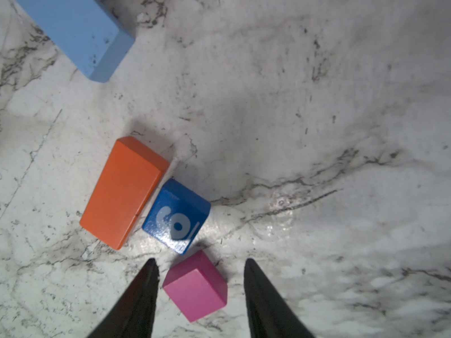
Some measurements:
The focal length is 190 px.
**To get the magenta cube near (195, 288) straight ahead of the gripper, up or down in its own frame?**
In the gripper frame, the vertical direction toward the magenta cube near (195, 288) is down.

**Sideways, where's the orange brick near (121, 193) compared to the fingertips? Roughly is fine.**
With respect to the gripper tips, the lateral displacement of the orange brick near (121, 193) is 4 cm left.

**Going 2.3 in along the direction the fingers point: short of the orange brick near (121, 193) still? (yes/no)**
no

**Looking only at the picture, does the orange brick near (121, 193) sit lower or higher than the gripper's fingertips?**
In the picture, the orange brick near (121, 193) appears higher than the gripper's fingertips.

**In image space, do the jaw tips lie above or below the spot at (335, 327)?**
In the photo, the jaw tips are above the spot at (335, 327).

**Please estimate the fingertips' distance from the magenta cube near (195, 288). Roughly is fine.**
Measured from the fingertips, the magenta cube near (195, 288) is 3 cm away.

